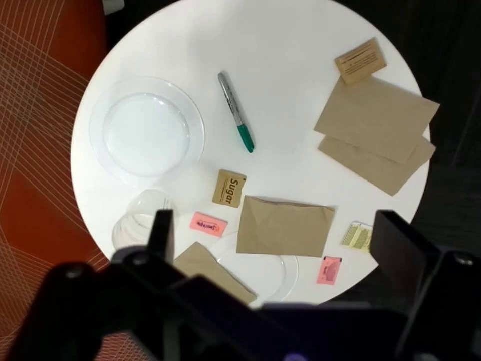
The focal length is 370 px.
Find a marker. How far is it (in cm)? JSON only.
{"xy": [235, 110], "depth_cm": 57.5}
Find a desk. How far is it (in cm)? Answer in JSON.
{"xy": [284, 60], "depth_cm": 55.2}
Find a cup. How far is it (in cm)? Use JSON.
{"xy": [136, 226], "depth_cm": 67.1}
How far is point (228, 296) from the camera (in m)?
0.09
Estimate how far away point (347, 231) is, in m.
0.66
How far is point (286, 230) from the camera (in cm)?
66.3
